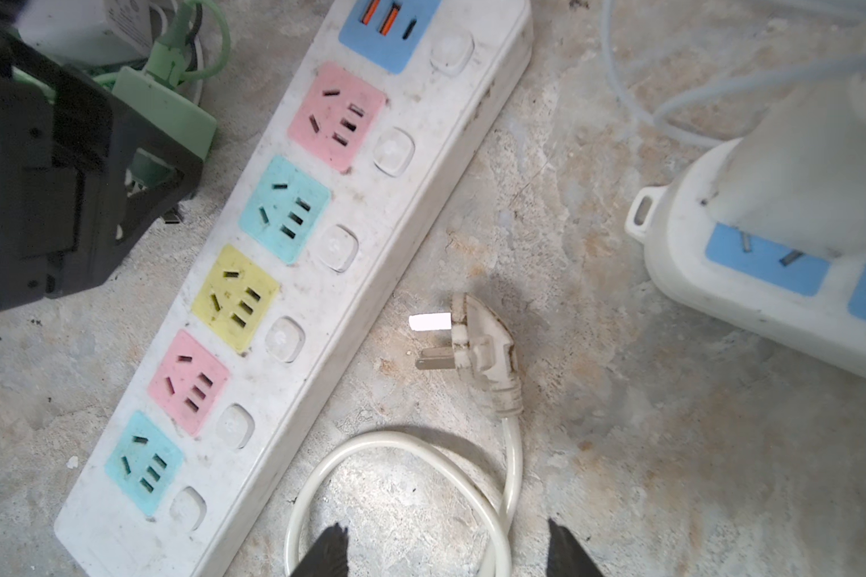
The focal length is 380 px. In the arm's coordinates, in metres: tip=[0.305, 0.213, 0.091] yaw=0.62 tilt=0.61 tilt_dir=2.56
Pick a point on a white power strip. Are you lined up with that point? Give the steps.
White power strip: at (420, 53)
Going straight down, the gripper lands at: (482, 469)
Gap right in the picture ≈ -0.018 m
Gap up in the picture ≈ 0.159 m
Picture right, in the arm's axes = (cos(yaw), sin(yaw)) = (cos(0.62), sin(0.62)) = (0.814, 0.581)
Picture up, in the arm's axes = (-sin(yaw), cos(yaw)) = (-0.581, 0.814)
Move = gap right × picture right + gap up × picture up = -0.018 × (0.814, 0.581) + 0.159 × (-0.581, 0.814) = (-0.107, 0.119) m
Goal = tip + move = (0.305, 0.213) + (-0.107, 0.119) = (0.198, 0.332) m
Length of the move = √((-0.107)² + 0.119²) = 0.160 m
Lined up (within 0.02 m)? 0.160 ≥ 0.02, so no
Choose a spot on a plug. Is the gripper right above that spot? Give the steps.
Plug: at (481, 353)
Going straight down, the gripper lands at: (482, 469)
Gap right in the picture ≈ 0.004 m
Gap up in the picture ≈ 0.046 m
Picture right, in the arm's axes = (cos(yaw), sin(yaw)) = (cos(0.62), sin(0.62)) = (0.814, 0.581)
Picture up, in the arm's axes = (-sin(yaw), cos(yaw)) = (-0.581, 0.814)
Move = gap right × picture right + gap up × picture up = 0.004 × (0.814, 0.581) + 0.046 × (-0.581, 0.814) = (-0.023, 0.040) m
Goal = tip + move = (0.305, 0.213) + (-0.023, 0.040) = (0.282, 0.253) m
Length of the move = √((-0.023)² + 0.040²) = 0.046 m
Lined up (within 0.02 m)? 0.046 ≥ 0.02, so no
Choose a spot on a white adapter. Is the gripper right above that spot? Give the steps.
White adapter: at (83, 19)
Going straight down, the gripper lands at: (482, 469)
Gap right in the picture ≈ -0.195 m
Gap up in the picture ≈ 0.208 m
Picture right, in the arm's axes = (cos(yaw), sin(yaw)) = (cos(0.62), sin(0.62)) = (0.814, 0.581)
Picture up, in the arm's axes = (-sin(yaw), cos(yaw)) = (-0.581, 0.814)
Move = gap right × picture right + gap up × picture up = -0.195 × (0.814, 0.581) + 0.208 × (-0.581, 0.814) = (-0.280, 0.056) m
Goal = tip + move = (0.305, 0.213) + (-0.280, 0.056) = (0.025, 0.269) m
Length of the move = √((-0.280)² + 0.056²) = 0.286 m
Lined up (within 0.02 m)? 0.286 ≥ 0.02, so no
